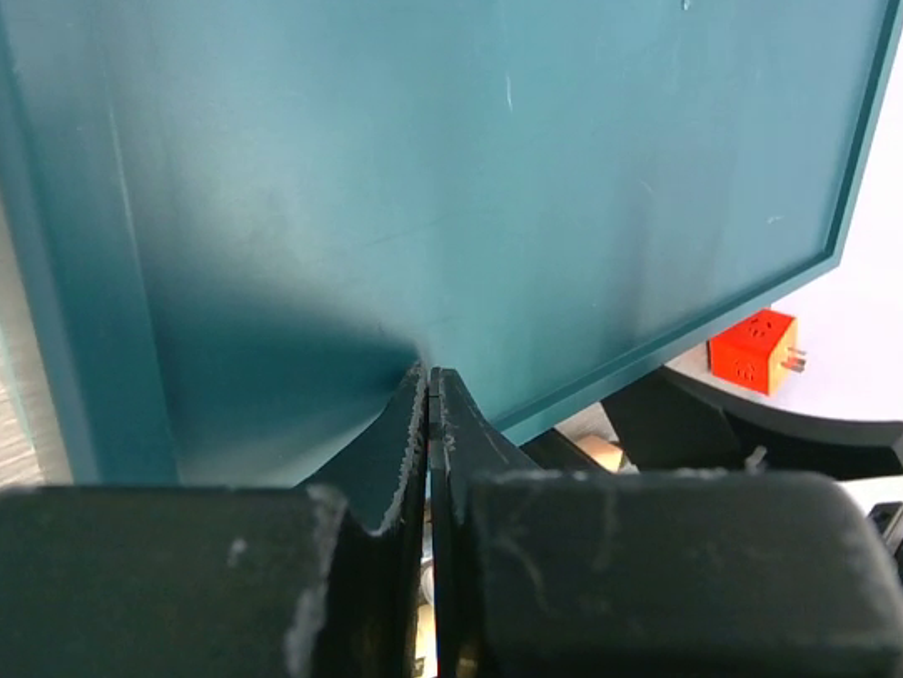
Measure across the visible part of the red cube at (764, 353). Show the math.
True size: about 7.8 cm
Edge pixels: (720, 378), (796, 336)
Apparent size = sqrt((796 - 720)^2 + (378 - 336)^2) = 87 px
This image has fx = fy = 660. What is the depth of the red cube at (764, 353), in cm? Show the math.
Depth = focal length * true size / apparent size = 660 * 7.8 / 87 = 59.2 cm
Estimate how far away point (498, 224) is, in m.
0.154
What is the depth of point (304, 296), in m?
0.125
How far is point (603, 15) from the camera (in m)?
0.154
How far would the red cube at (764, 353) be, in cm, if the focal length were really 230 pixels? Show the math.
Depth = focal length * true size / apparent size = 230 * 7.8 / 87 = 20.6 cm
